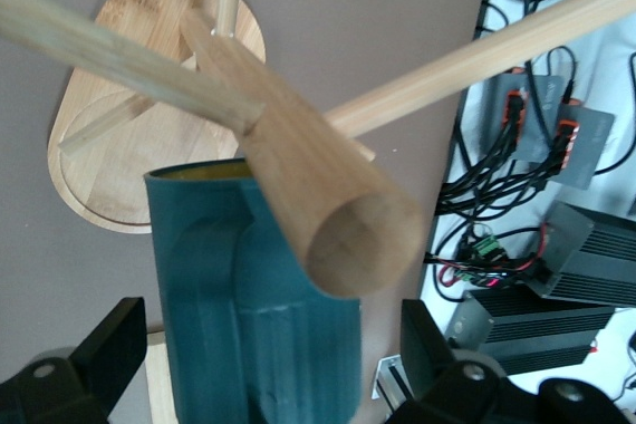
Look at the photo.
**Question:** Suppose a haze effect is added that grows stronger toward the bottom of the picture; which of the cup seen at [252, 301] or the thick peg seen at [315, 184] looks hazier?
**Answer:** the cup

**Question:** A horizontal line sweeps down the photo from the top edge. Which of the thick peg seen at [315, 184] or the cup seen at [252, 301] does it touch first?
**Answer:** the thick peg

